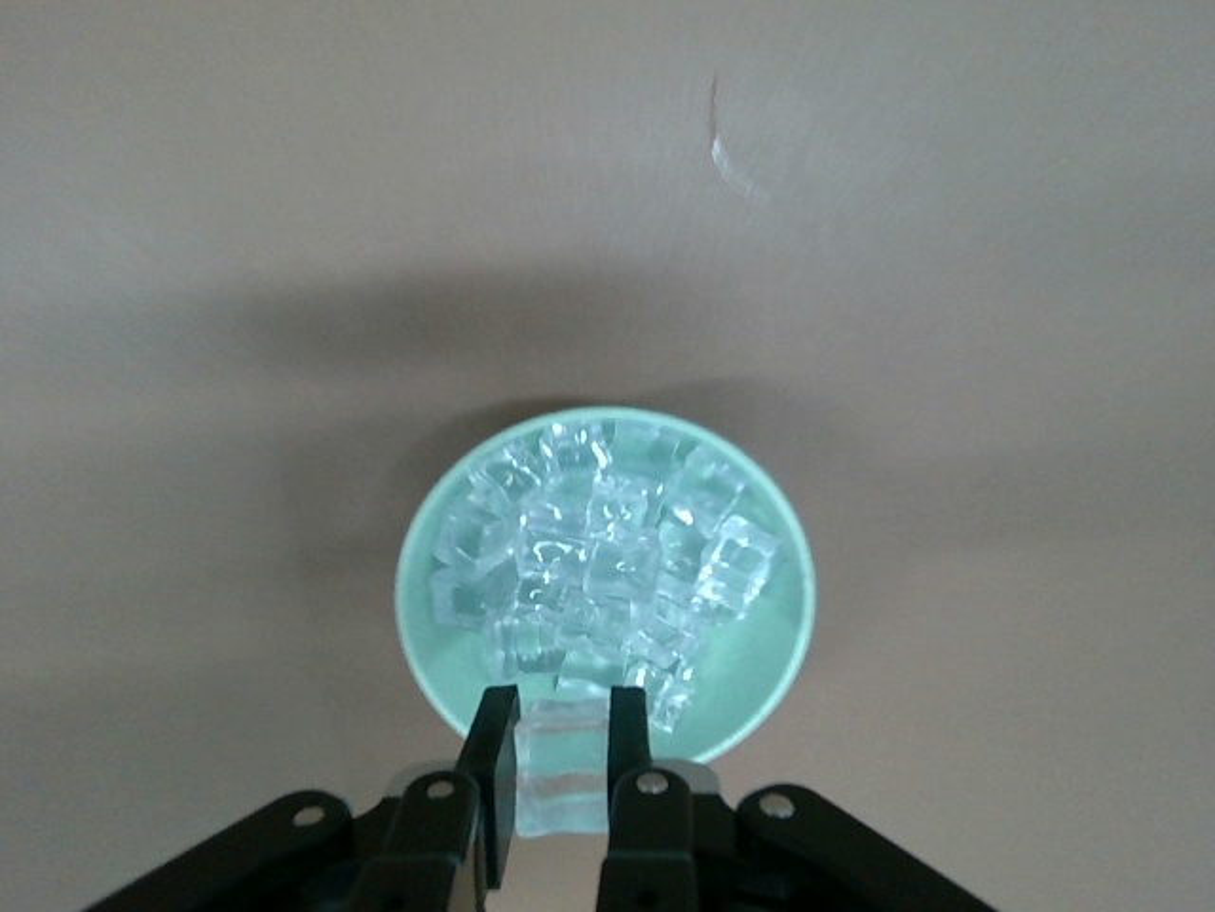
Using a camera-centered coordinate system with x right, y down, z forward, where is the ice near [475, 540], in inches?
(-1.8, 1.1, 9.7)
